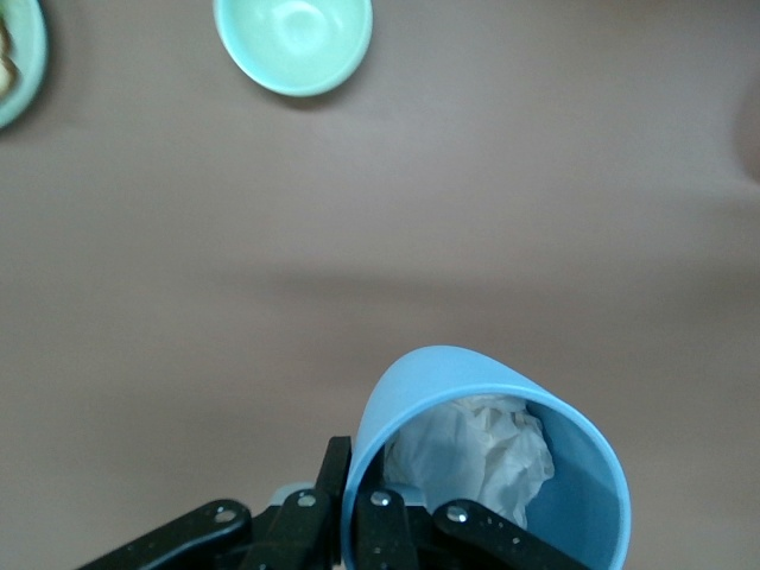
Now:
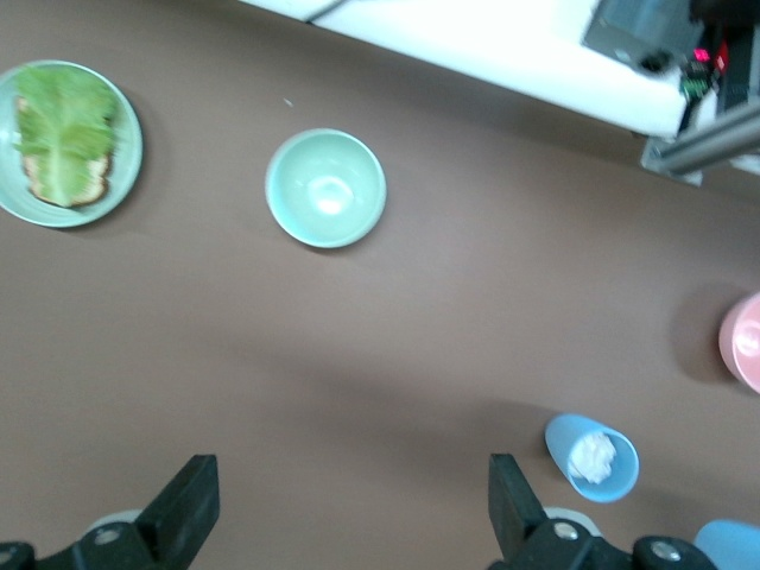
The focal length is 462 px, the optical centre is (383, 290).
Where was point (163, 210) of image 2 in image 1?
[97, 90]
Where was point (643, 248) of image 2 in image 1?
[699, 29]
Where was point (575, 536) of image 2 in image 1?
on the gripper
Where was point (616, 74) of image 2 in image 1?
out of view
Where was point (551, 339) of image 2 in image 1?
[595, 165]
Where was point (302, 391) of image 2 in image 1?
[317, 278]
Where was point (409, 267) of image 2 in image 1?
[415, 107]
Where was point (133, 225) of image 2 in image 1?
[66, 116]
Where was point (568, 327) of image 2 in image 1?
[613, 147]
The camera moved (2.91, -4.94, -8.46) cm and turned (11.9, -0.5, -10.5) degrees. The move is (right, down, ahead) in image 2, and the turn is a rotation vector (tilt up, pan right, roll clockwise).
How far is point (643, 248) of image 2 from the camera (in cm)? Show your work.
Same point in image 1: (699, 29)
Lens distortion: small
Corrected for the turn = (699, 29) rotated by (-11.9, 0.5, 10.5) degrees = (712, 198)
Disparity in x = 712 - 643 = 69 px
Pixels from centre = 712 - 383 = 329 px
Depth = (focal length * move right - pixels from centre * move ahead) / disparity = (462 * 2.91 - 329 * (-8.46)) / 69 = (1344.42 - (-2783.34)) / 69 = 4127.76 / 69 = 59.8 cm
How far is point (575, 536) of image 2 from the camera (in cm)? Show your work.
Same point in image 1: it moves with the camera, so can't triangulate
Depth by eye: about 10.1 cm
